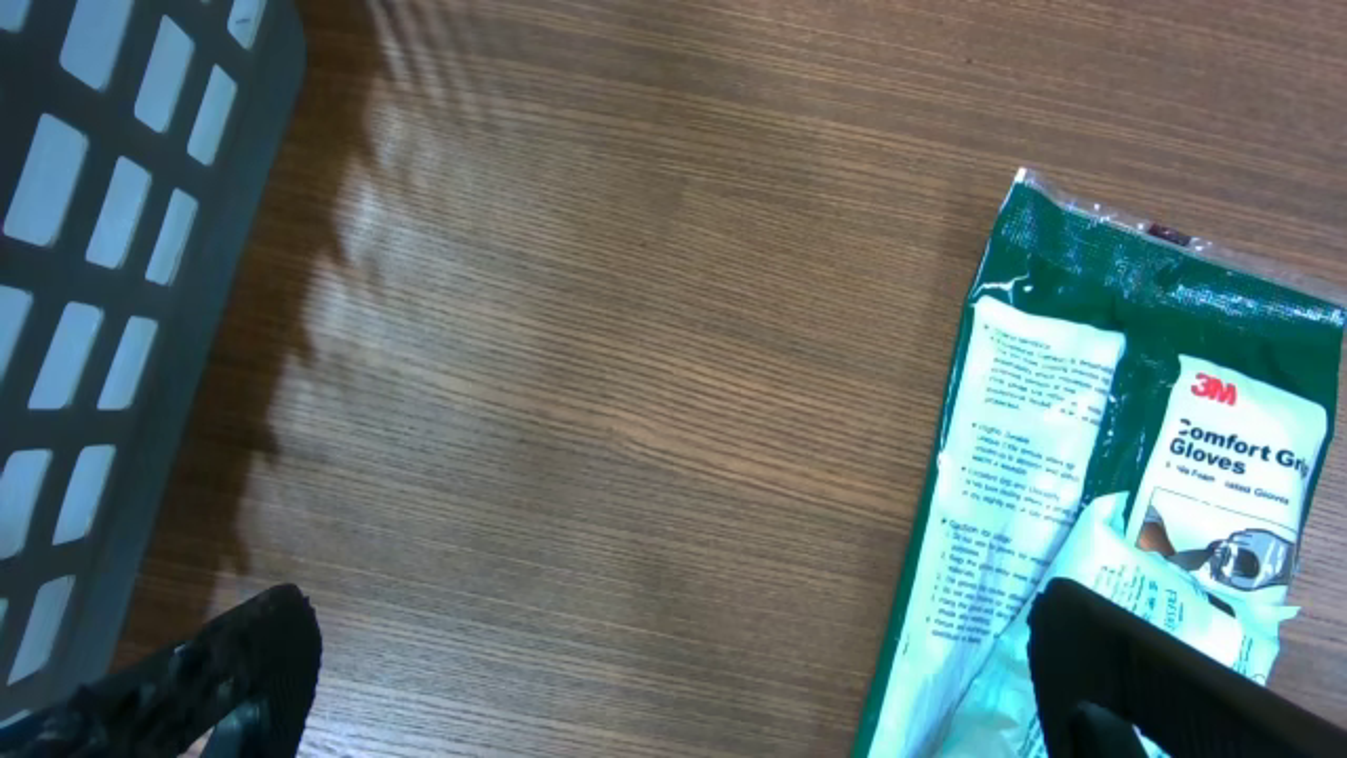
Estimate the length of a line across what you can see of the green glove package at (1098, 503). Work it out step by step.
Actual size ≈ 12.9 cm
Opposite edges: (930, 461), (1295, 553)
Apparent size = √((1295 - 930)² + (553 - 461)²) = 376 px
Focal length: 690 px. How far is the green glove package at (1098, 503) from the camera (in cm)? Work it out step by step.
Distance = focal length × actual size / apparent size = 690 × 12.9 / 376 = 23.7 cm
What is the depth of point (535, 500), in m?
0.237
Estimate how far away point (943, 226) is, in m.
0.249
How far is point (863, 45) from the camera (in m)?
0.254
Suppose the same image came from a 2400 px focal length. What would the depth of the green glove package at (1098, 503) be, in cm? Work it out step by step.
Distance = focal length × actual size / apparent size = 2400 × 12.9 / 376 = 82.3 cm
